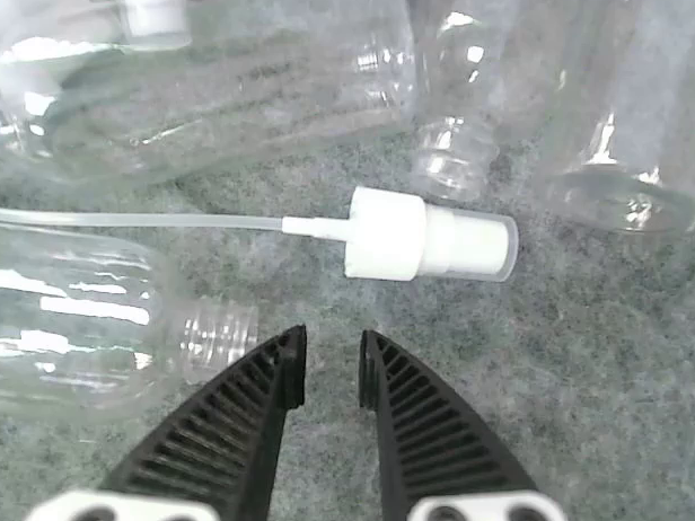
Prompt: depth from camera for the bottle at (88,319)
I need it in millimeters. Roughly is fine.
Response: about 137 mm

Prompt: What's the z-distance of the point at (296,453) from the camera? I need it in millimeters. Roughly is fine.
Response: about 133 mm

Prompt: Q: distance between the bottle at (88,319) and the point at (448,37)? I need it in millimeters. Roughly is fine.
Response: about 130 mm

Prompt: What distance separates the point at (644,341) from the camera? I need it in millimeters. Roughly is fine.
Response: about 139 mm

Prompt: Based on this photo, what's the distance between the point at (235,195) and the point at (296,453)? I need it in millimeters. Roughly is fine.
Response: about 72 mm

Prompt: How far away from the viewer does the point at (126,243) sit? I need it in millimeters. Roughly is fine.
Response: about 140 mm

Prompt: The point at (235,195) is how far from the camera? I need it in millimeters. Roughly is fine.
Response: about 143 mm

